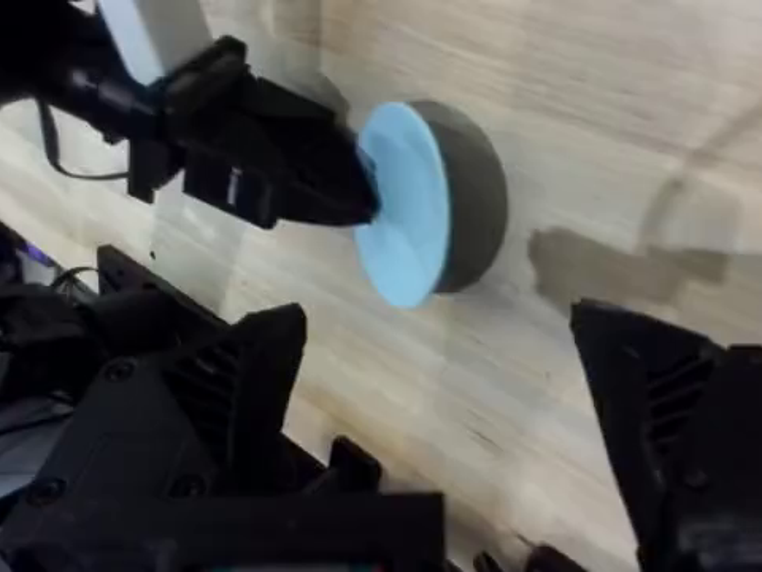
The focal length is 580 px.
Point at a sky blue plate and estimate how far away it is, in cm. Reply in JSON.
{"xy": [405, 239], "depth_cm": 33.7}
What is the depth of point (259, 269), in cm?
45.6
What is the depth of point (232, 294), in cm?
48.6
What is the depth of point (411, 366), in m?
0.389
